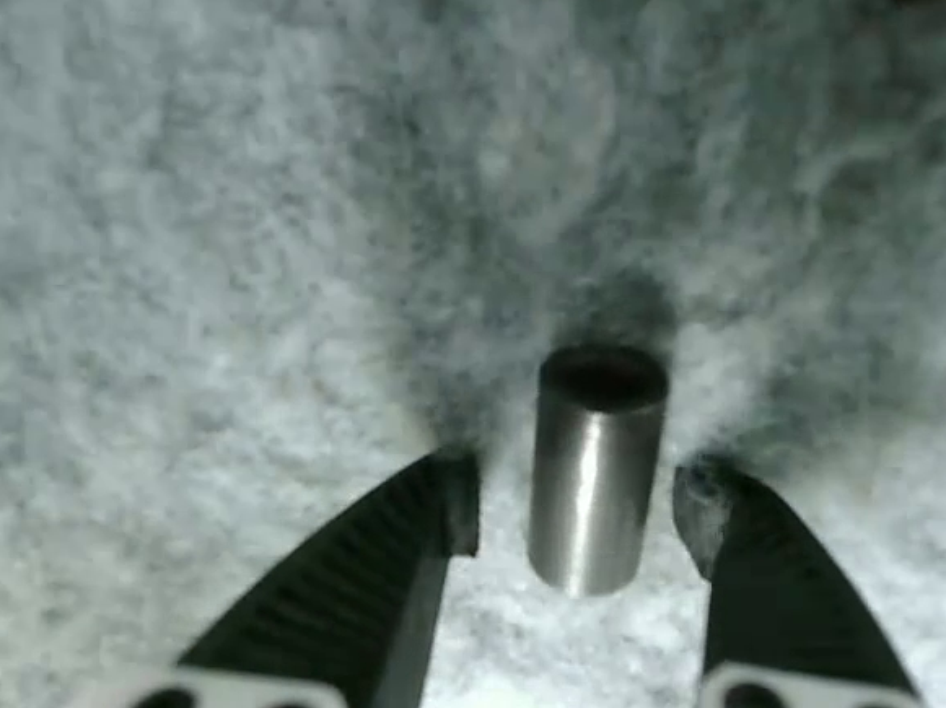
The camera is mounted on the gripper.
the short steel-grey sleeve physical width (cm)	1.9
